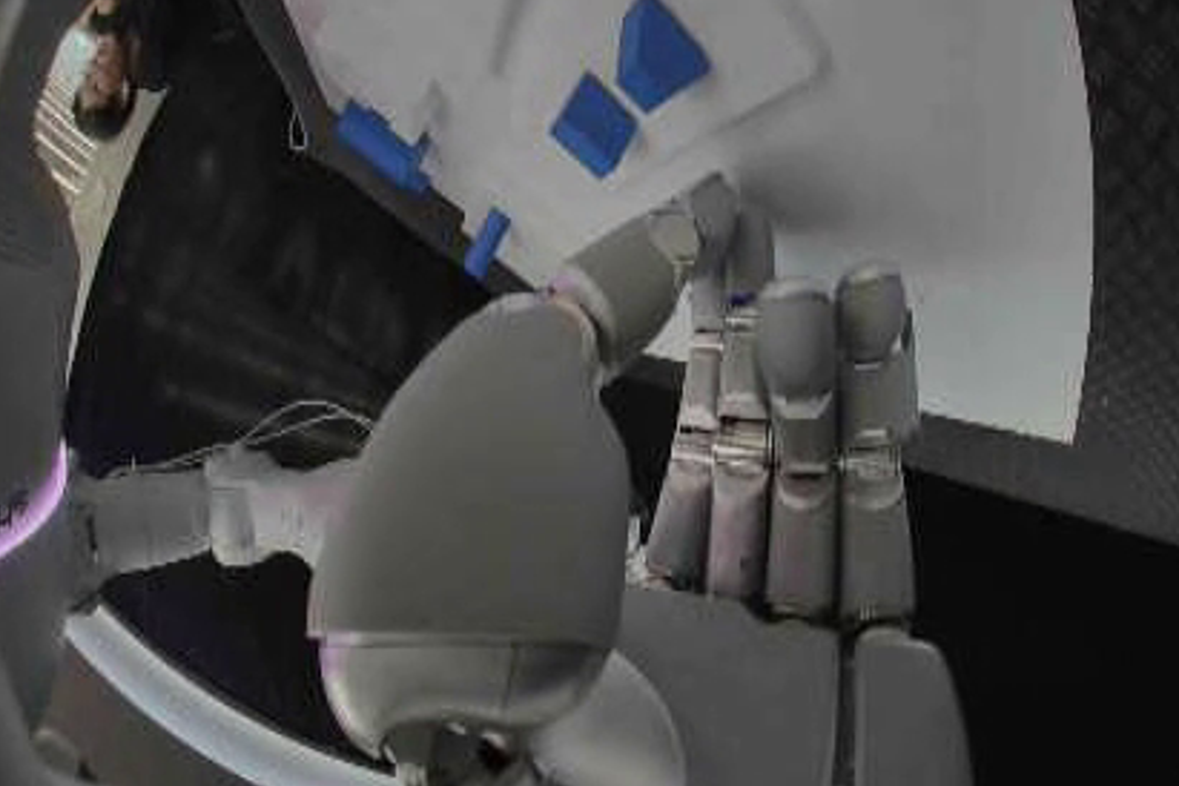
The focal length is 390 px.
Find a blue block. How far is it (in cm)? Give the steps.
Position in the image: (655, 58)
Opposite edges: (623, 23), (681, 90)
Size in pixels = sqrt((681 - 623)^2 + (90 - 23)^2) = 89 px
Real size ≈ 1.8 cm
Depth = focal length * real size / size in pixels = 390 * 1.8 / 89 = 7.9 cm
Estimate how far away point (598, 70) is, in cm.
10.2
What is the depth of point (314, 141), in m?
0.413
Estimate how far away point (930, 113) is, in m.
0.066
